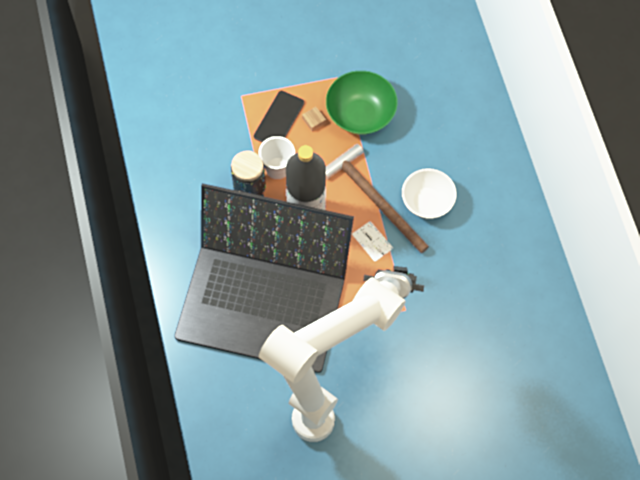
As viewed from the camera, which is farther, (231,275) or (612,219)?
(231,275)

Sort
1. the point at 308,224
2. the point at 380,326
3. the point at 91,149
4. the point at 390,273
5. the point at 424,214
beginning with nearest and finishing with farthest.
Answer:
the point at 380,326, the point at 390,273, the point at 308,224, the point at 424,214, the point at 91,149

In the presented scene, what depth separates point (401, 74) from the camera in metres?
3.103

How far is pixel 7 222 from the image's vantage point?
3698 millimetres

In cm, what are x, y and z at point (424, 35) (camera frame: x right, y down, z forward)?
(25.9, -50.8, 314.8)

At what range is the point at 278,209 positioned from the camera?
2.750 meters

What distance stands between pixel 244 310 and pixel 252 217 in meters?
0.216

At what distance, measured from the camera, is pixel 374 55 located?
3125mm

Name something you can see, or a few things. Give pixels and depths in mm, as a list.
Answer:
- cup [276, 156]: 3001 mm

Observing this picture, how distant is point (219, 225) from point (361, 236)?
33.6 cm

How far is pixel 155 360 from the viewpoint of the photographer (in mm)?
3532

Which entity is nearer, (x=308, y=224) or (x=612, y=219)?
(x=612, y=219)

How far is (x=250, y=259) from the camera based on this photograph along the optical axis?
2893mm

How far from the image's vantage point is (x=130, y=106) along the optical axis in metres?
3.065

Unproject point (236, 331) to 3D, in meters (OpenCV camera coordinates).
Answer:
(-0.186, 0.204, 2.824)

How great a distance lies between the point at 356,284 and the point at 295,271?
142 millimetres

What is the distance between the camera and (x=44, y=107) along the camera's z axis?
3.851m

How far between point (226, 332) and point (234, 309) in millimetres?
57
